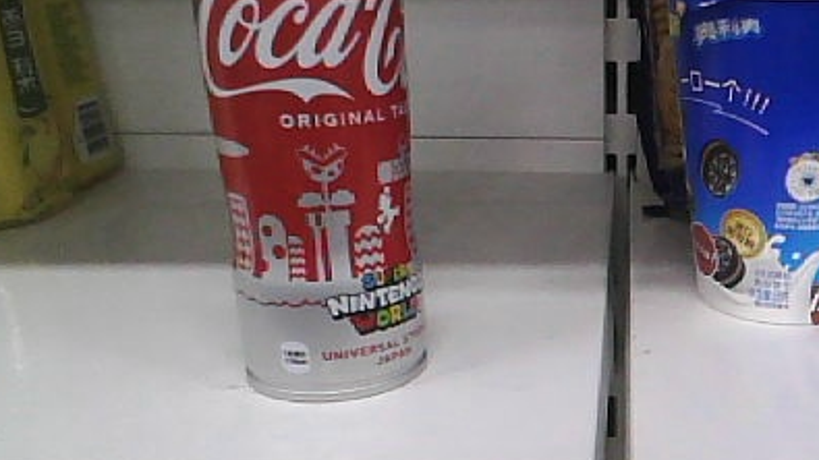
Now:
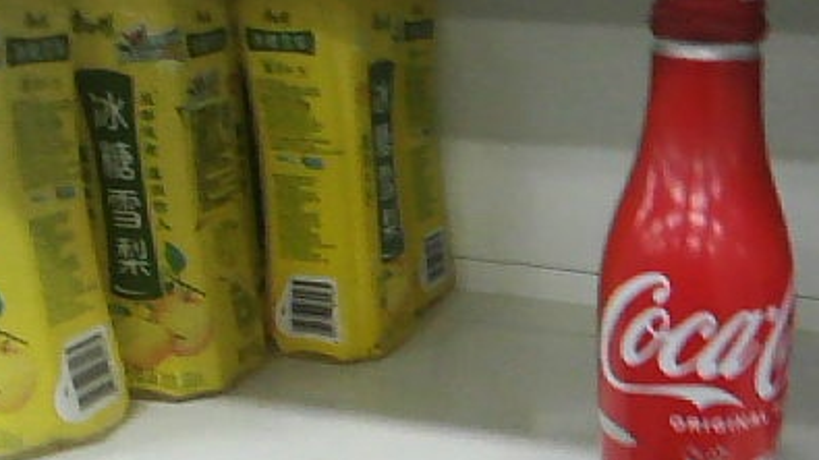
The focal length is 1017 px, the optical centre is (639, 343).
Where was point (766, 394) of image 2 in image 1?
[378, 91]
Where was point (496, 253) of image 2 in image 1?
[169, 125]
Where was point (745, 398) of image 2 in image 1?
[355, 92]
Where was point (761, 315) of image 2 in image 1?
[360, 3]
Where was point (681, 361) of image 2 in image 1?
[278, 52]
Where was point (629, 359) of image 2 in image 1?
[227, 59]
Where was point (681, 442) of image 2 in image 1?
[294, 143]
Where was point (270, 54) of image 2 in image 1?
out of view
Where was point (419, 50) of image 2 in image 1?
out of view
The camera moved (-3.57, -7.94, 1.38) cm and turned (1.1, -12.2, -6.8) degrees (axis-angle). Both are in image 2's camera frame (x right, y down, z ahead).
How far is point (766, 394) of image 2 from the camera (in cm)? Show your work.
Same point in image 1: (378, 91)
Lens distortion: small
Without the rotation = (378, 91) rotated by (-1.1, 12.2, 6.8) degrees = (629, 103)
Disparity in y = 103 - 394 = -291 px
Pixels from centre = 103 - 343 = -240 px
Depth = (focal length × move down - pixels from centre × move ahead) / disparity = (1017 × (-7.94) - (-240) × 1.38) / (-291) = (-8074.98 - (-331.2)) / (-291) = -7743.78 / (-291) = 26.6 cm
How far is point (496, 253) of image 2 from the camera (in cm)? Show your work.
Same point in image 1: (169, 125)
Lens distortion: small
Without the rotation = (169, 125) rotated by (-1.1, 12.2, 6.8) degrees = (438, 121)
Disparity in y = 121 - 253 = -132 px
Pixels from centre = 121 - 343 = -222 px
Depth = (focal length × move down - pixels from centre × move ahead) / disparity = (1017 × (-7.94) - (-222) × 1.38) / (-132) = (-8074.98 - (-306.36)) / (-132) = -7768.62 / (-132) = 58.9 cm
